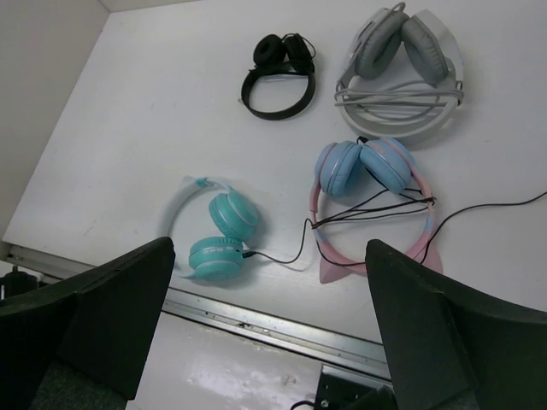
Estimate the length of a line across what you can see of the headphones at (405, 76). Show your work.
True span ≈ 18.4 cm
Opposite edges: (349, 55), (462, 98)
Span in the image = √((462 − 349)² + (98 − 55)²) = 121 px
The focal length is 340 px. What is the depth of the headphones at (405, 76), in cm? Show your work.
Depth = focal length × true span ÷ span in the image = 340 × 18.4 ÷ 121 = 51.7 cm
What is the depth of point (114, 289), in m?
0.097
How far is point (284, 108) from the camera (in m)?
0.642
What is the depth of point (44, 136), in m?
0.844
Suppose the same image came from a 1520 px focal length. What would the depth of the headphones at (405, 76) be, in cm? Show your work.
Depth = focal length × true span ÷ span in the image = 1520 × 18.4 ÷ 121 = 231.1 cm
